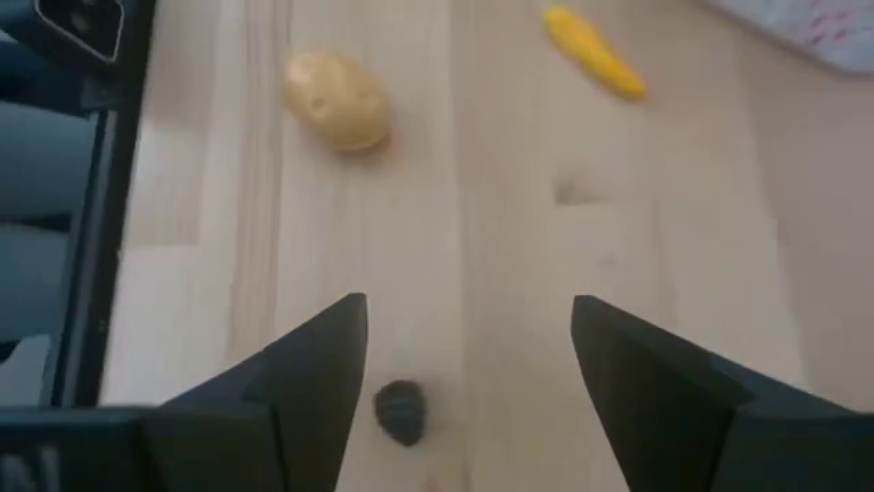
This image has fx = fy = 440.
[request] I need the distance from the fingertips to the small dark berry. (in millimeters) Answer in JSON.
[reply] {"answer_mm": 92}
